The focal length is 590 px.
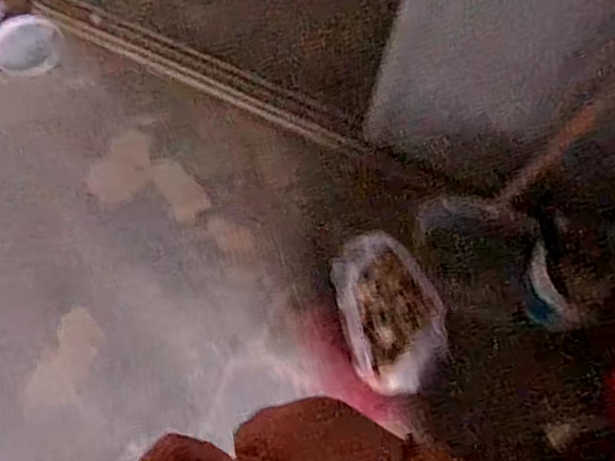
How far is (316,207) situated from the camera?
1.372 metres

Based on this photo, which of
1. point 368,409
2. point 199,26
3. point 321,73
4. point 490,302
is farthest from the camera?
point 199,26

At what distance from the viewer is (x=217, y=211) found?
141.0 centimetres

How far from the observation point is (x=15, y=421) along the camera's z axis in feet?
4.039

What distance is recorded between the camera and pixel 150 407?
1286 millimetres

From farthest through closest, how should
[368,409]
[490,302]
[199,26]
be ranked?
[199,26], [368,409], [490,302]

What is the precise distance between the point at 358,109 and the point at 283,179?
0.781 feet

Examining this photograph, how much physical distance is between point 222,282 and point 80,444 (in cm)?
46.4

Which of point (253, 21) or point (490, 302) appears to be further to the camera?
point (253, 21)

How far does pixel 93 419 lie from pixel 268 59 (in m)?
0.949

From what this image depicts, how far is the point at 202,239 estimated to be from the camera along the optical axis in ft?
4.606

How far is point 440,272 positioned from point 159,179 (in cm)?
70.1

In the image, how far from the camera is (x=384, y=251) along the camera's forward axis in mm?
1311

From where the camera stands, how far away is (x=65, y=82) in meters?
1.477

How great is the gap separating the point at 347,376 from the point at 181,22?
1020 mm

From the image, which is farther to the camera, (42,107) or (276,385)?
(42,107)

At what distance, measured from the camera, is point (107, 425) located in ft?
4.100

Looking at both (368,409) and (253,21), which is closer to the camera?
(368,409)

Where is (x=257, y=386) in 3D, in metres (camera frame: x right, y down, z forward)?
(-0.113, 0.349, 1.313)

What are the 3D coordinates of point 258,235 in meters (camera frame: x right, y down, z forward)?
(-0.118, 0.013, 1.396)

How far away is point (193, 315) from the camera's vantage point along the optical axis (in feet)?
4.481

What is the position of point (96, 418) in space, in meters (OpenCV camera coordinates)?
(-0.458, 0.409, 1.250)

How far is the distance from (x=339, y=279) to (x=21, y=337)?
727mm
